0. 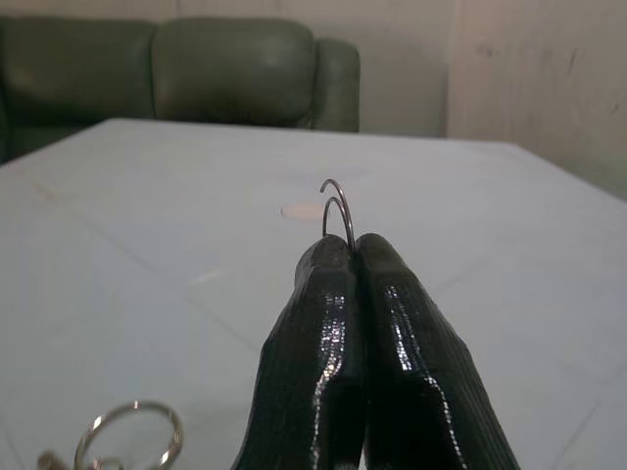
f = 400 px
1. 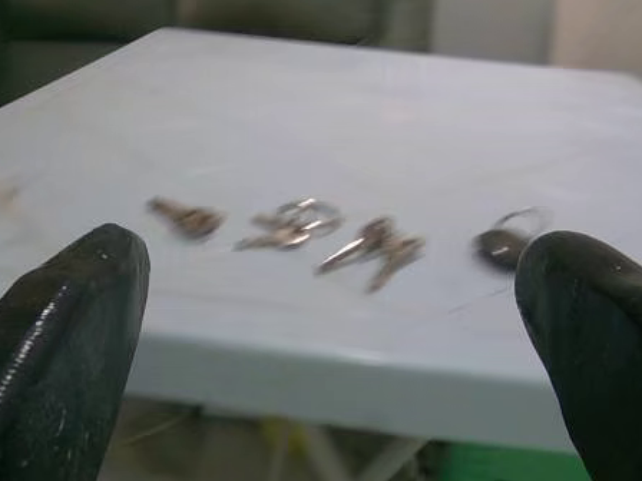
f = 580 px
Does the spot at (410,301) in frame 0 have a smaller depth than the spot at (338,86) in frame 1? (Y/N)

Y.

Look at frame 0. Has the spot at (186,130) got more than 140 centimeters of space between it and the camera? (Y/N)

N.

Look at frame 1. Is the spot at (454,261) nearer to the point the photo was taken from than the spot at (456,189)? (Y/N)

Y.

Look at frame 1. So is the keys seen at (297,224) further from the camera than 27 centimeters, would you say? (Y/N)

Y.

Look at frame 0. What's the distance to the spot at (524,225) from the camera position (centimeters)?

About 39.7 centimeters.

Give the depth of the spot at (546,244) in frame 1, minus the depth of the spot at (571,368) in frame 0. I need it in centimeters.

-12.1 centimeters.

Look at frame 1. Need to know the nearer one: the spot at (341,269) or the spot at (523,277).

The spot at (523,277).

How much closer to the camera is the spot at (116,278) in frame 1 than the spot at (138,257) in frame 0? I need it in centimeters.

22.4 centimeters.

